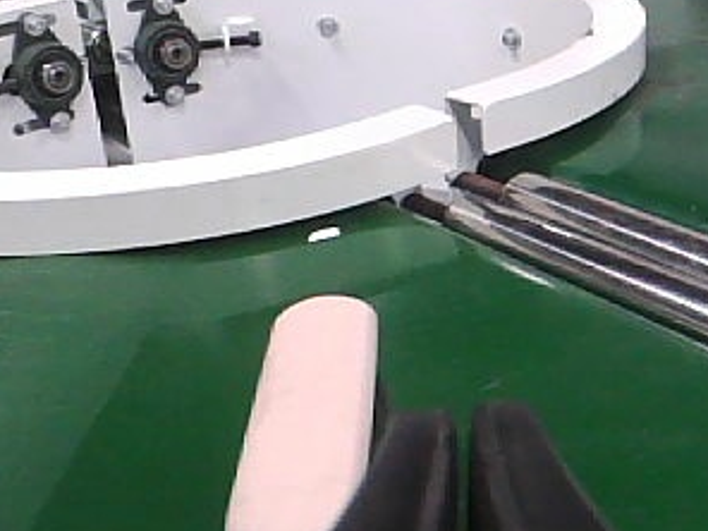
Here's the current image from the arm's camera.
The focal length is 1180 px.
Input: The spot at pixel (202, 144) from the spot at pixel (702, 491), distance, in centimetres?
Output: 83.9 cm
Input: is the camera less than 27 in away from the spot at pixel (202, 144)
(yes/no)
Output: No
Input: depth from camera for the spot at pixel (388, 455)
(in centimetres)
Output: 10.4 cm
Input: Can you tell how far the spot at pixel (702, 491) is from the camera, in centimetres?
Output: 39.6 cm
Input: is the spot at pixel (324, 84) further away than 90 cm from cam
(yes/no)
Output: Yes
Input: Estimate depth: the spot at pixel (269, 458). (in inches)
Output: 13.6 in
